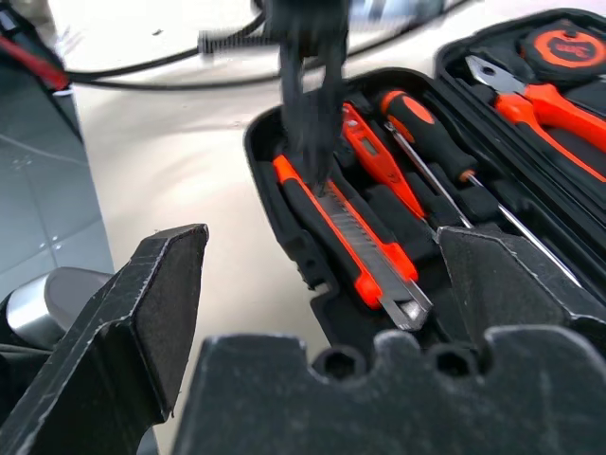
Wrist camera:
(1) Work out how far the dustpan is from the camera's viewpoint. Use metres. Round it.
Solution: No dustpan visible
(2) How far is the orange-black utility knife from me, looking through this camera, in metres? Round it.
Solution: Approximately 0.20 metres
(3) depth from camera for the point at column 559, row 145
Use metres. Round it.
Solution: Approximately 0.21 metres
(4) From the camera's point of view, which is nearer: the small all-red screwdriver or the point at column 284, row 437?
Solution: The point at column 284, row 437
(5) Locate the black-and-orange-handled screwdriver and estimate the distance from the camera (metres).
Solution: column 426, row 135, 0.24 metres
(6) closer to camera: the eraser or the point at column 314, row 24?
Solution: Eraser not found
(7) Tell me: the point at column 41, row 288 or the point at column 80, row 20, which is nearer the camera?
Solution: The point at column 41, row 288
